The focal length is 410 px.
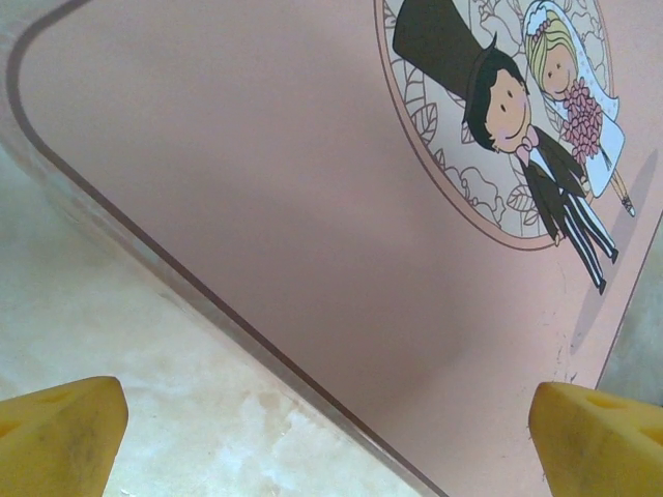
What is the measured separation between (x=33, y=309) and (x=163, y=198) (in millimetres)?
91

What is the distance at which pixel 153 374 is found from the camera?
0.483 feet

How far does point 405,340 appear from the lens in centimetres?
9.6

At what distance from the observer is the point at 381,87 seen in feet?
0.316

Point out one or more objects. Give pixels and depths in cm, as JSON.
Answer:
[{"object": "pink tin", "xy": [291, 208], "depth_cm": 8.4}, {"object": "pale marbled counter", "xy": [114, 321], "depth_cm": 14.1}]

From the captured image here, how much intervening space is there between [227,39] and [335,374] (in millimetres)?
71

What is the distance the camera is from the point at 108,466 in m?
0.089

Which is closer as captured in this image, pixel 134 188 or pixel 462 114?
pixel 134 188

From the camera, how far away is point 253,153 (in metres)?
0.080

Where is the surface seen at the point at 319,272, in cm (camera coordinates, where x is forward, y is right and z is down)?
(8.6, -0.1, 0.4)

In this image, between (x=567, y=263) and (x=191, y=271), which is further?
(x=567, y=263)

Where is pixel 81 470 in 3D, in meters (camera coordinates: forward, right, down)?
(0.079, -0.048, 0.043)

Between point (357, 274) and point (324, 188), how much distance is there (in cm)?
2.0

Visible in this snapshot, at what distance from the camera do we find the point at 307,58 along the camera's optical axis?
8.6cm

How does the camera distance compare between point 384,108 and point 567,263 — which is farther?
point 567,263

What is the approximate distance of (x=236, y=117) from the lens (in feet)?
0.258

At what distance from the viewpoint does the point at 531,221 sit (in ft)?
0.409

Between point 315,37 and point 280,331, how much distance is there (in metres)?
0.063
